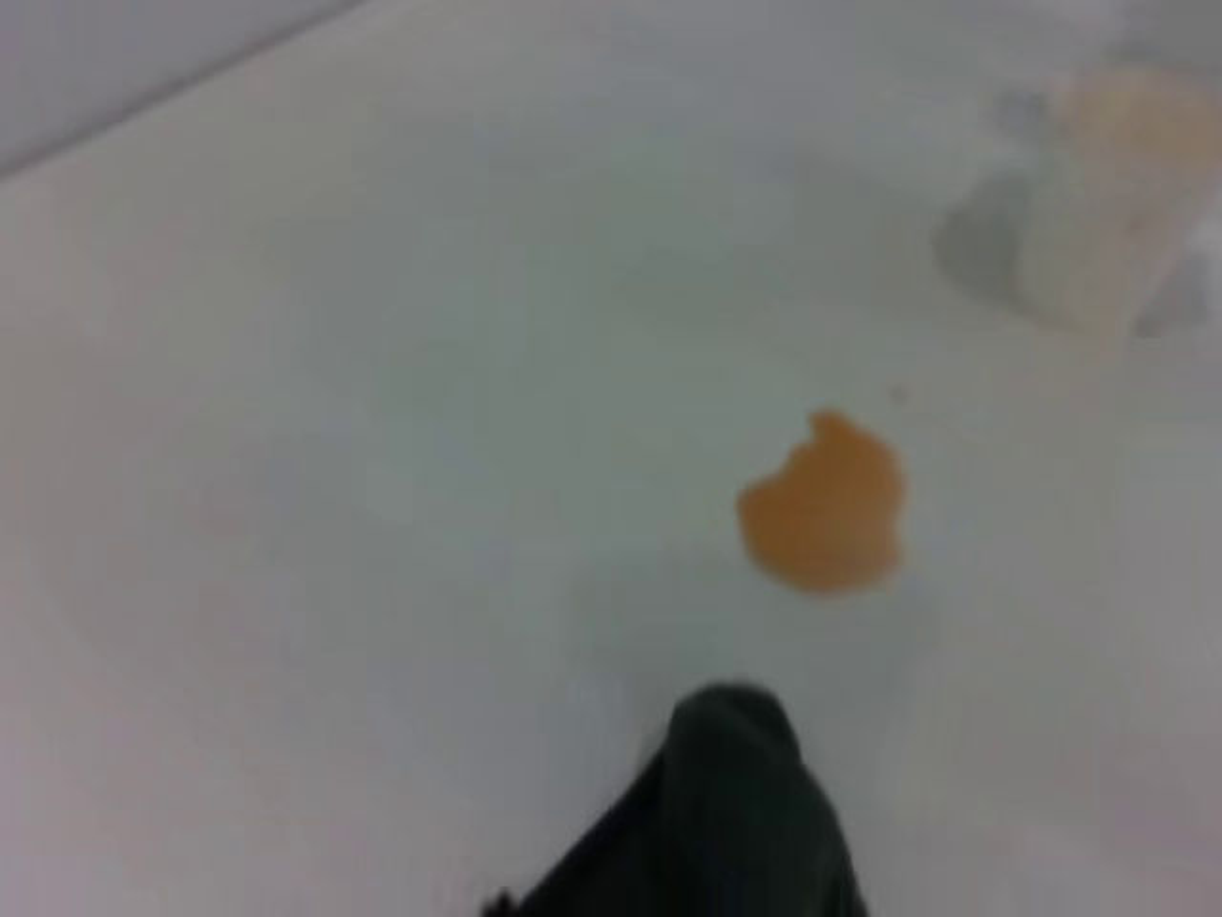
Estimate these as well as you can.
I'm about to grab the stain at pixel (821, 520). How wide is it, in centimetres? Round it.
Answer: 5 centimetres
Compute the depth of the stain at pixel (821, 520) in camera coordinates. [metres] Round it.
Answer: 0.37 metres
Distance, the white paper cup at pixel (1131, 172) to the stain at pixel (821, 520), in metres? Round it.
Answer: 0.16 metres
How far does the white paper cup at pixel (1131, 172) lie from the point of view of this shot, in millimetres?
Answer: 393 millimetres
